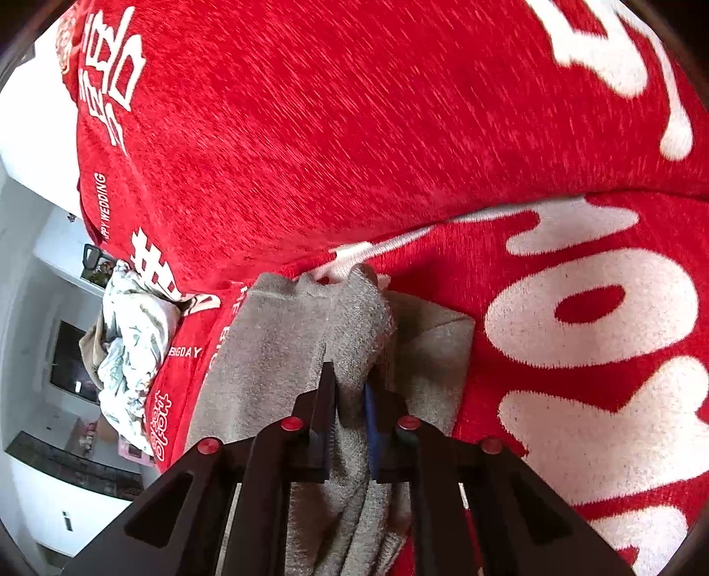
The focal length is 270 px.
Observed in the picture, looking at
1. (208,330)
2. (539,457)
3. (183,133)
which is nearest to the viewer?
(539,457)

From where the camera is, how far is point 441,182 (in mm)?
132

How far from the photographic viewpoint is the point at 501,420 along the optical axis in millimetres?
107

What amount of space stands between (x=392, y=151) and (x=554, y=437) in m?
0.16

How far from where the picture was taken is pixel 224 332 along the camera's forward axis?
0.42m

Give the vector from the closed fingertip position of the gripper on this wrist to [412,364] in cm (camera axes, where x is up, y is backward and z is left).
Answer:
(0.4, -0.9, -3.3)

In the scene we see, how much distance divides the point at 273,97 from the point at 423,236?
151 mm

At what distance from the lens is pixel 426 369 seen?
13.4 centimetres

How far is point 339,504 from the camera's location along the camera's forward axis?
91 millimetres

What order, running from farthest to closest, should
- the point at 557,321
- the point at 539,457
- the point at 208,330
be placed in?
the point at 208,330, the point at 557,321, the point at 539,457

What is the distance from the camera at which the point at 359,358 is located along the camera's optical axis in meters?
0.12

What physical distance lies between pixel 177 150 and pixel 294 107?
143 mm

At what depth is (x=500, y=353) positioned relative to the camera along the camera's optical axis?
0.412 feet

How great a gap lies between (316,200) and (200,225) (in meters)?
0.16

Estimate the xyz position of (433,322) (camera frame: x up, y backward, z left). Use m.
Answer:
(-0.011, -0.147, -0.048)

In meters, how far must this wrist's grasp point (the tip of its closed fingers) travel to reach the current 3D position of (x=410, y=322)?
0.05

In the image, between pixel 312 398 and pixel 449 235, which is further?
pixel 449 235

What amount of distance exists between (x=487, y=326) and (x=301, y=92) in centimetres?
16.3

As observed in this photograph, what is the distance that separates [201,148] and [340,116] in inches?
4.99

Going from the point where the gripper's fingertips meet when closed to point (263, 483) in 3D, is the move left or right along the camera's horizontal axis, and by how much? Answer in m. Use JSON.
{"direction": "left", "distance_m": 0.022}

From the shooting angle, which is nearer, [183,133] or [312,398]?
[312,398]

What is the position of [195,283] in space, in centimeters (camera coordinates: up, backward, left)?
(3.2, -40.8, 25.6)

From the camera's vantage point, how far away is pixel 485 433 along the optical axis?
0.11 meters

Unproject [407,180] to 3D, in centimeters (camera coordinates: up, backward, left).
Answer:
(6.7, -13.6, -3.2)

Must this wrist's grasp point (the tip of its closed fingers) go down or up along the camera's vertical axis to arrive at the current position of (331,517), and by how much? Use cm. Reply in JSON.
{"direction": "down", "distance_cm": 5.5}

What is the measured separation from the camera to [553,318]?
0.367 ft

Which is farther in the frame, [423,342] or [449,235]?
[449,235]
